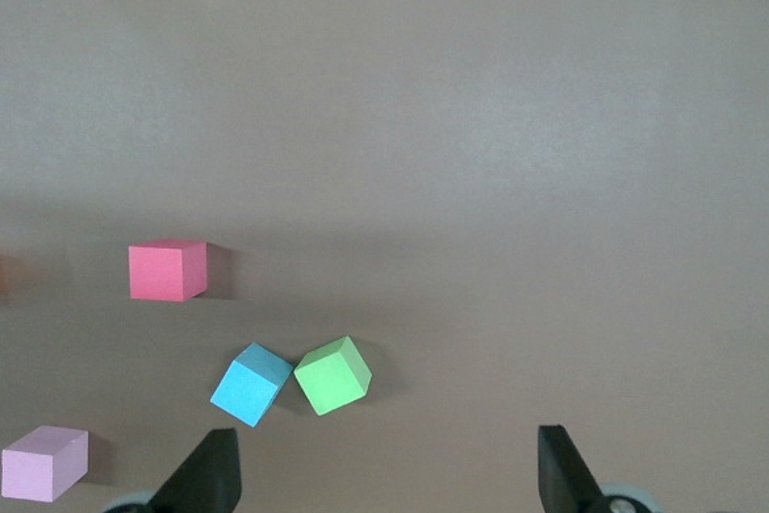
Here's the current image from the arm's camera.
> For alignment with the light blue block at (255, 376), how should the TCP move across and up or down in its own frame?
left by 173mm / down by 129mm
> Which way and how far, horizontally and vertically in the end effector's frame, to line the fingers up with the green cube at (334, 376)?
left by 84mm / down by 128mm
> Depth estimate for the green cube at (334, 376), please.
562mm
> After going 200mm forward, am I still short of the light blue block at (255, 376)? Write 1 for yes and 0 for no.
1
